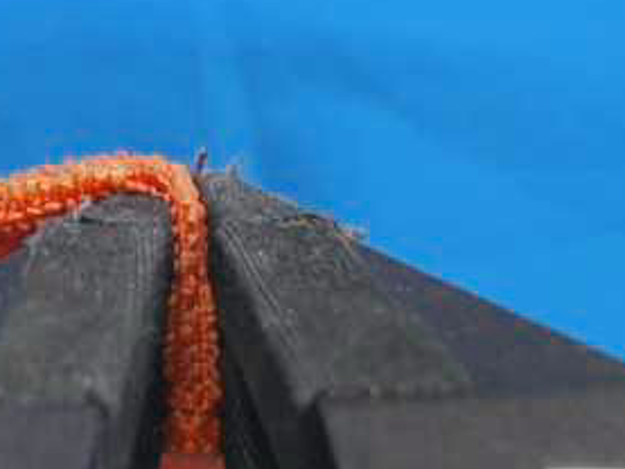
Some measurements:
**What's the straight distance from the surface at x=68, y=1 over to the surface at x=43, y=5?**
About 0.7 cm

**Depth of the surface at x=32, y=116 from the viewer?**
About 36.3 cm

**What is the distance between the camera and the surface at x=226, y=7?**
About 38.2 cm

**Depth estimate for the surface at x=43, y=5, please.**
About 37.9 cm

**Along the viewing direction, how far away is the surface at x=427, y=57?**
About 37.7 cm

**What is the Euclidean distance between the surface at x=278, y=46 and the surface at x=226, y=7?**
About 1.8 cm

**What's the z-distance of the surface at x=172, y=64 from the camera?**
About 37.3 cm

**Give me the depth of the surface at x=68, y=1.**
About 38.0 cm

